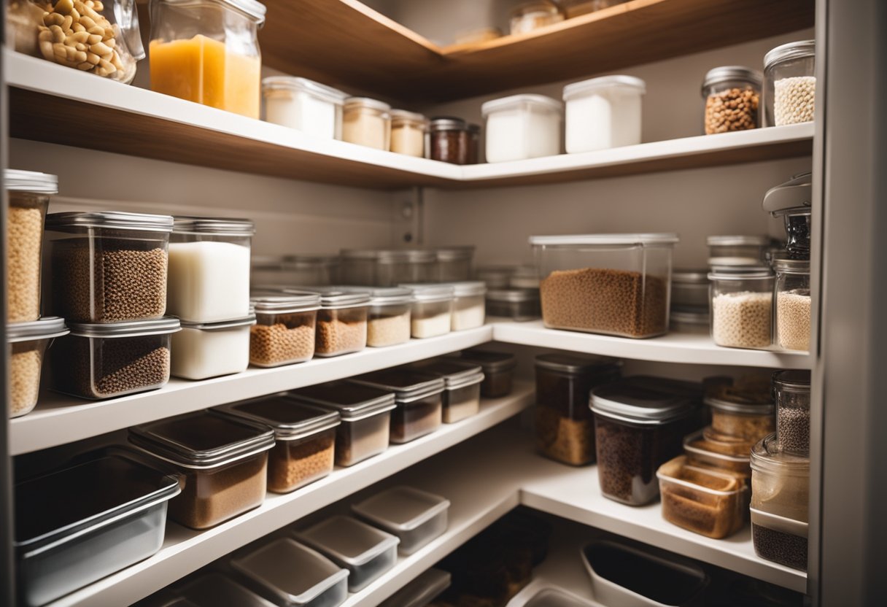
Q1. How far is the glass jar located at (793,303) from where the picture was taken? Round it.
A1. approximately 98 cm

Q2. From where this photo was taken, how far away is the clear container with metal lid located at (209,464)? Round it.
A2. approximately 87 cm

Q3. is the container filled with brown grains located at (113,357) behind the white plastic container located at (603,113) depth-wise
Answer yes or no.
A3. no

Q4. In this image, which is closer: the glass jar with metal lid located at (791,82) or the rectangular plastic container located at (606,283)?
A4. the glass jar with metal lid

Q5. If you measured from the camera, would the point at (402,201) or the point at (120,296) be closer?
A5. the point at (120,296)

Q6. Depth reading at the point at (843,392)? Round it.
A6. approximately 83 cm

